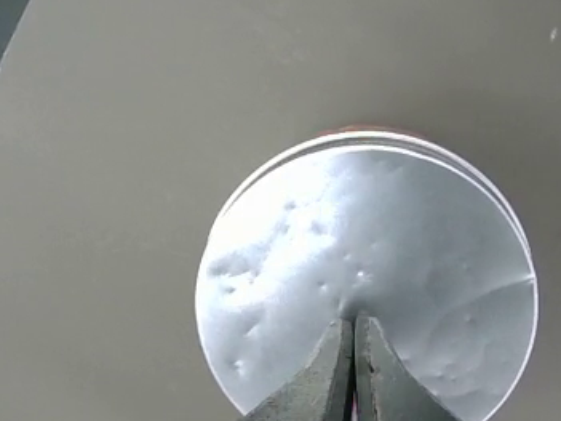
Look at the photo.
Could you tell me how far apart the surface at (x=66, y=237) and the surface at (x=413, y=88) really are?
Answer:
Roughly 12.6 cm.
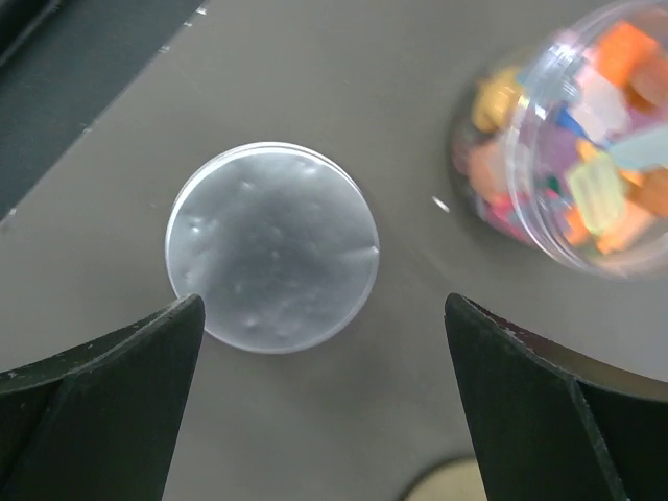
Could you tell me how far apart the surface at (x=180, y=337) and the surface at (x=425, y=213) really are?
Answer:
Roughly 11.1 cm.
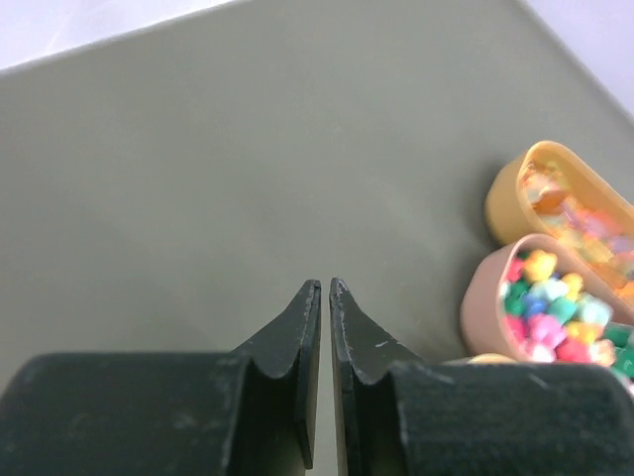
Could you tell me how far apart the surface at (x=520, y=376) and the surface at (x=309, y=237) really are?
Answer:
Roughly 22.8 cm.
